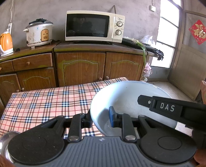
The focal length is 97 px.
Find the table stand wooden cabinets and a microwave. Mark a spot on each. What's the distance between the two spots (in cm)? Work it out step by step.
Table stand wooden cabinets: pixel (81, 66), depth ≈ 69.8 cm
Microwave: pixel (93, 26), depth ≈ 61.9 cm
Offset in the image plane ≈ 32.4 cm
Depth offset = 69.8 − 61.9 = 7.9 cm
Straight-line distance = √(offset in the image plane² + depth offset²) = √(32.4² + 7.9²) = 33.3 cm
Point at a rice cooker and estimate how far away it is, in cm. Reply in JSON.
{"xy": [39, 34], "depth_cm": 58.1}
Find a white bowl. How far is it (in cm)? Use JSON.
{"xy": [122, 97], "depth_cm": 17.5}
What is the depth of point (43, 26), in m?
0.569
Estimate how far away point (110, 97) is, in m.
0.166
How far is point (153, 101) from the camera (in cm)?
10.0
